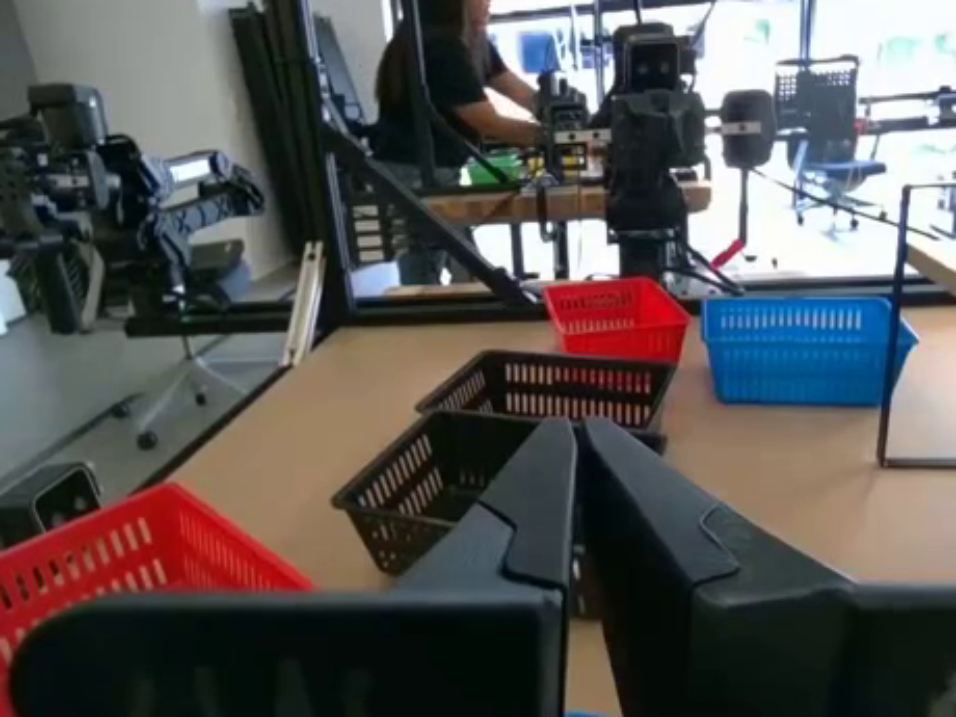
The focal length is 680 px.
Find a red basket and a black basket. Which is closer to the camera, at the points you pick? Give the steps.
Red basket: at (156, 543), depth ≈ 37.8 cm
Black basket: at (539, 385), depth ≈ 55.0 cm
Depths: 37.8 < 55.0
Closer: red basket
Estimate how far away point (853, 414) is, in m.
0.52
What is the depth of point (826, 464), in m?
0.45
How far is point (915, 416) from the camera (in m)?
0.51
